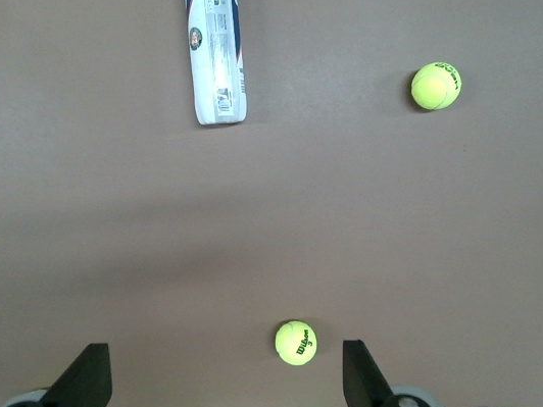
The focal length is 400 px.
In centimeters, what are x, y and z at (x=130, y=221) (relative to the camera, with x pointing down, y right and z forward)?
(3.0, -23.3, 64.1)

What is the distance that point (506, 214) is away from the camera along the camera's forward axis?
2.165 feet

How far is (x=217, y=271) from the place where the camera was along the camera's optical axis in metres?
0.661

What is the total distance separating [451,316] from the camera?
0.689 m

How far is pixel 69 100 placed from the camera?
60.4 cm

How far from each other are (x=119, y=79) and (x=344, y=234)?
0.434 m

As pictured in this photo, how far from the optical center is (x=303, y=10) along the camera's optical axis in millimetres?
594

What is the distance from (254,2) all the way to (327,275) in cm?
44.7

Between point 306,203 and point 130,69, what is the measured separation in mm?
348

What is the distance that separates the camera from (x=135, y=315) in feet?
2.198

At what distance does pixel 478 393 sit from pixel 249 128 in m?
0.619

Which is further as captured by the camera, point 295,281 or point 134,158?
point 295,281

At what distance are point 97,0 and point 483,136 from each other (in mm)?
632

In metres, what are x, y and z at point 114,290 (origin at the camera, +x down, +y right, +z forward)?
(0.148, -0.268, 0.661)

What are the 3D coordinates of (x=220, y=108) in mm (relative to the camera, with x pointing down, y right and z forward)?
(-132, -71, 547)

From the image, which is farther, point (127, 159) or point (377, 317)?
point (377, 317)

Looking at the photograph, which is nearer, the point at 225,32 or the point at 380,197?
the point at 225,32

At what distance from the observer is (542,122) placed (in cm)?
63.5

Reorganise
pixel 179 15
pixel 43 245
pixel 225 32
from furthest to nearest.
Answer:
pixel 43 245 → pixel 179 15 → pixel 225 32

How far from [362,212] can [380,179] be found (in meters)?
0.061

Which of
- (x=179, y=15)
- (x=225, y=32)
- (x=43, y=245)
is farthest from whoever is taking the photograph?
(x=43, y=245)

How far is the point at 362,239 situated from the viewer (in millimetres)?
660

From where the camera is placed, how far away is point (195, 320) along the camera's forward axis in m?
0.676
